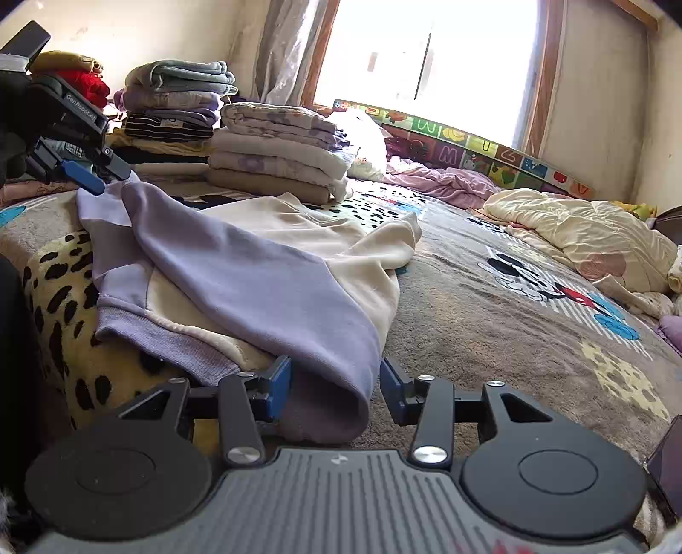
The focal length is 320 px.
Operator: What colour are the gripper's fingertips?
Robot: Blue.
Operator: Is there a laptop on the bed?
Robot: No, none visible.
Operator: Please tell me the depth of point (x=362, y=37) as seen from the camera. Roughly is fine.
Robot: ~1657mm
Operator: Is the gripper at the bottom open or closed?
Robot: The gripper is open.
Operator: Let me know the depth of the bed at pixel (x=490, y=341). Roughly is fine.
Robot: ~272mm
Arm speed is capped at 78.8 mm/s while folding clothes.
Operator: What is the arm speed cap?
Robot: 78.8 mm/s.
